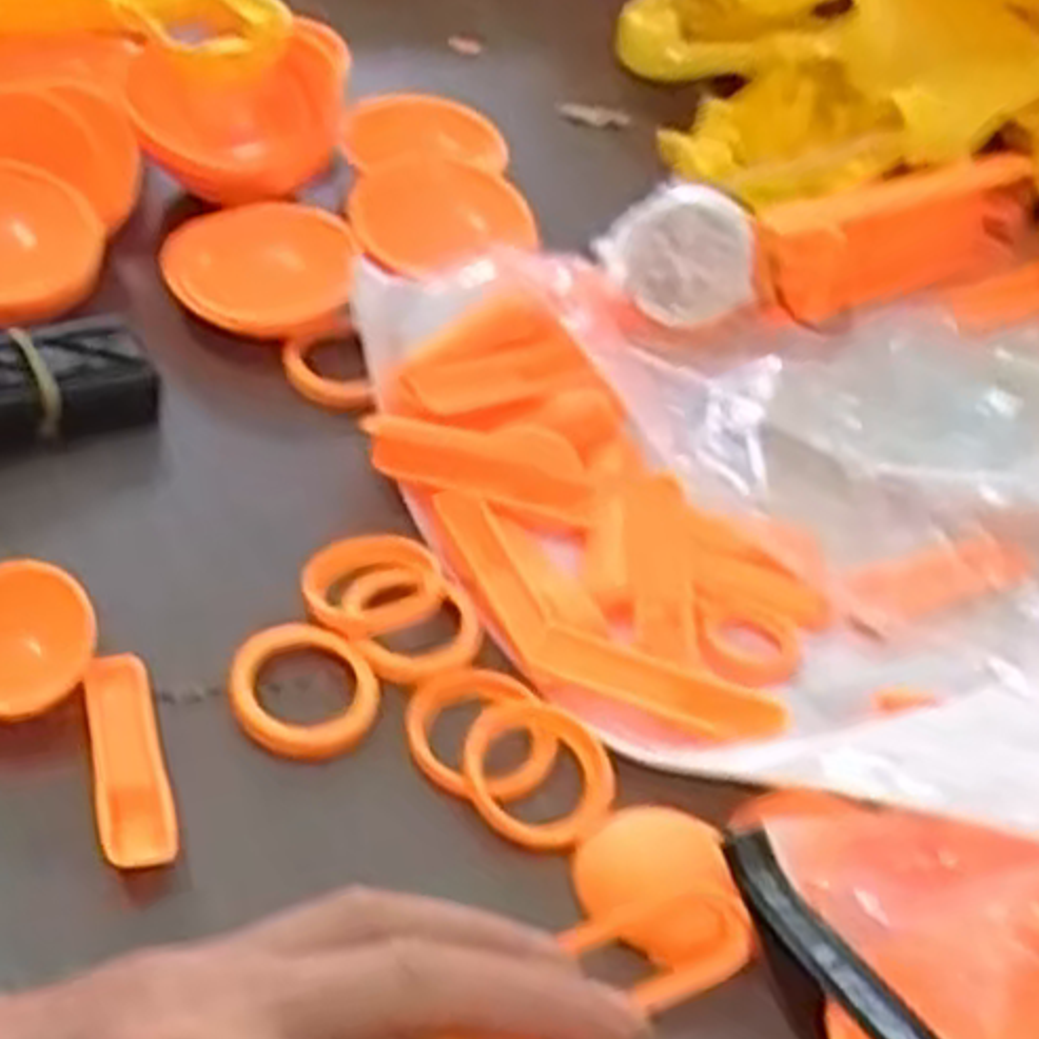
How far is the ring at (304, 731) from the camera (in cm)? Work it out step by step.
Edge pixels: (227, 693), (382, 693)
Real span ≈ 3.8 cm
Span in pixels = 382 - 227 = 155 px
Focal length ≈ 1540 px
Distance from the camera = focal length × real span / span in pixels = 1540 × 3.8 / 155 = 37.8 cm
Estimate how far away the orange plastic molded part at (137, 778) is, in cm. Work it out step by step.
Edge pixels: (107, 655), (147, 875)
Real span ≈ 5.2 cm
Span in pixels = √((147 - 107)² + (875 - 655)²) = 224 px
Distance from the camera = focal length × real span / span in pixels = 1540 × 5.2 / 224 = 35.8 cm
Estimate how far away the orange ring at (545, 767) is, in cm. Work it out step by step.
Edge pixels: (537, 696), (537, 854)
Real span ≈ 3.7 cm
Span in pixels = 854 - 696 = 158 px
Distance from the camera = focal length × real span / span in pixels = 1540 × 3.7 / 158 = 36.1 cm
